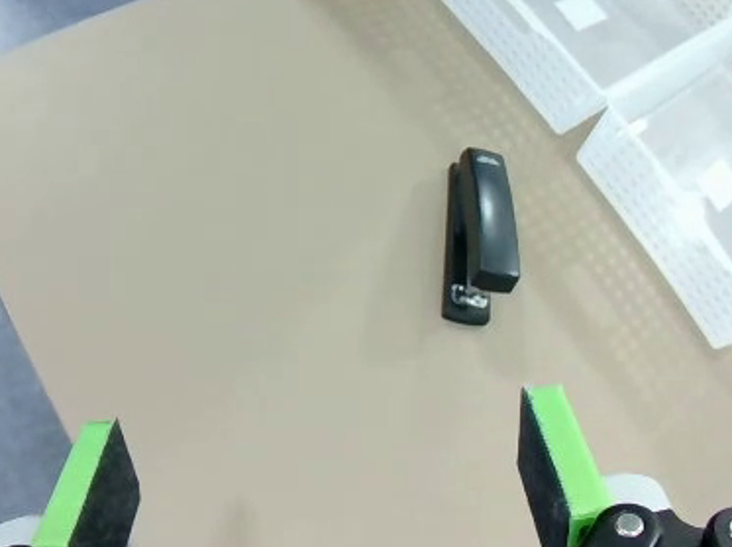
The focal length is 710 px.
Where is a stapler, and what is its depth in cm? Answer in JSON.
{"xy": [481, 238], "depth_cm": 42.6}
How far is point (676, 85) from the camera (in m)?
0.563
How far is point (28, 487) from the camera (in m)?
1.174
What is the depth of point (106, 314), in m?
0.429
